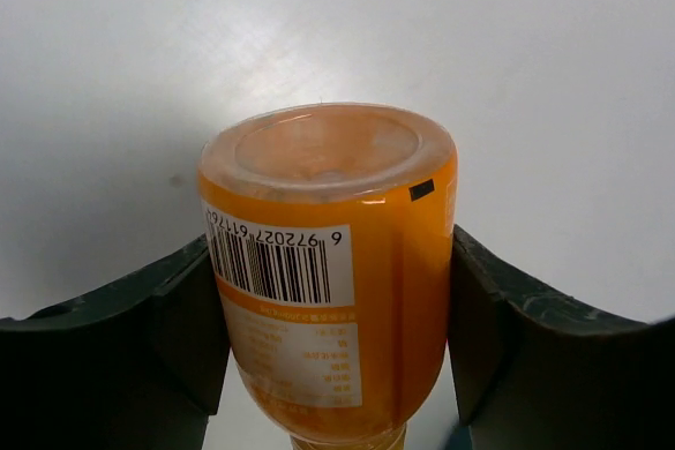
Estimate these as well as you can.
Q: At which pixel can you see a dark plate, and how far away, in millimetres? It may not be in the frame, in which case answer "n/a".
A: n/a
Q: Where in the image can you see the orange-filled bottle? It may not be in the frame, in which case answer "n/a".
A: (332, 246)
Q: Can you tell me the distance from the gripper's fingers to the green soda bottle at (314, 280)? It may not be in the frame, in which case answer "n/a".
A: n/a
